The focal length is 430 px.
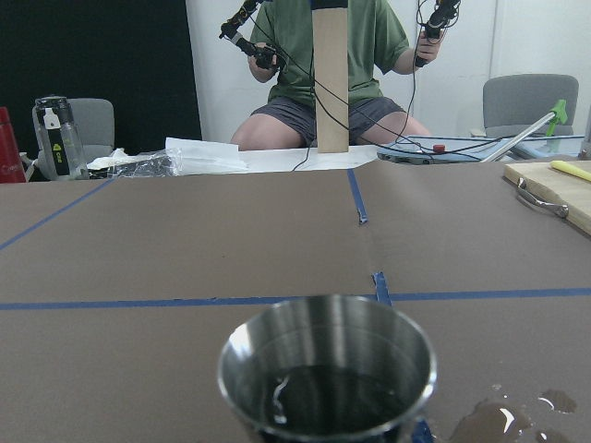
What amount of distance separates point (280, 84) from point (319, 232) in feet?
4.242

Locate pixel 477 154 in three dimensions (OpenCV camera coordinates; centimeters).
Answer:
(44.0, -16.8, 104.0)

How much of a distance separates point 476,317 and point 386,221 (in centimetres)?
19.0

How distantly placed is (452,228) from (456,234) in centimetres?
1.7

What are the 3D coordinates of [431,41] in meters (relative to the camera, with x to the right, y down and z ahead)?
(0.416, -0.558, 1.314)

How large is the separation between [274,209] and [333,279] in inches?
7.72

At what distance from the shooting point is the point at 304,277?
373mm

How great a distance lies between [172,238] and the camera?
47.5 cm

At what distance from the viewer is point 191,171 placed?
42.99 inches

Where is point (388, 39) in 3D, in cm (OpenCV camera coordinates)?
(34.1, -68.4, 158.8)

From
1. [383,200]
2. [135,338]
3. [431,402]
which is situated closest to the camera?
[431,402]

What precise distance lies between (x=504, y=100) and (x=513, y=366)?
217.3 centimetres

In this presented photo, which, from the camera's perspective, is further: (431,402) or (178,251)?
(178,251)

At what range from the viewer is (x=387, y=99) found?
5.144ft

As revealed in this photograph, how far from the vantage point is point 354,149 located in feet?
4.322

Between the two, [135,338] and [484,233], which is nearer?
[135,338]

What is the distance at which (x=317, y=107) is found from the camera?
1.247 m

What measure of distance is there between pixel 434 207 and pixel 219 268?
26.9cm

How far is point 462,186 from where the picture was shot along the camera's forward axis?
576 millimetres

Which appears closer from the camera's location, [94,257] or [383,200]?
[94,257]

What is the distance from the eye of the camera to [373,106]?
60.53 inches

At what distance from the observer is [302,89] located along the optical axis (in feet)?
5.145

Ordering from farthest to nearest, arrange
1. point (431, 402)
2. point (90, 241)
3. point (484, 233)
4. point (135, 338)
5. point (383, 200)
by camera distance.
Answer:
point (383, 200), point (90, 241), point (484, 233), point (135, 338), point (431, 402)
